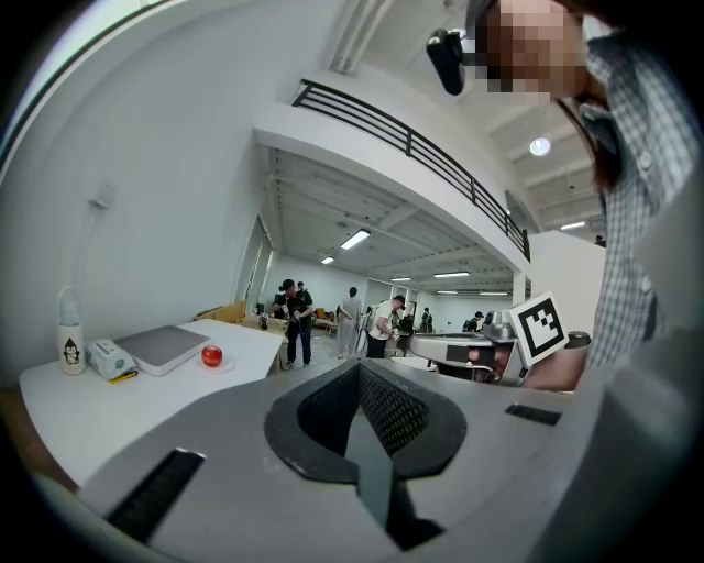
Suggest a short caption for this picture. Gripper's view of a busy workspace
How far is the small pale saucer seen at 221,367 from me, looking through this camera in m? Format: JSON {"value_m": 0.47}
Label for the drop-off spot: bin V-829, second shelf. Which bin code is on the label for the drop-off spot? V-829
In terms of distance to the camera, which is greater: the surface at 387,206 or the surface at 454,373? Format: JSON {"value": "surface at 387,206"}
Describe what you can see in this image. A fisheye view past a gripper shows a white table with a bottle, a packet, a flat grey device and a red apple on a small plate, with several people working in a large white room behind it and a person in a checked shirt close by on the right.
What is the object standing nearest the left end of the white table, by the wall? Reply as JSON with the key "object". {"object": "white bottle"}
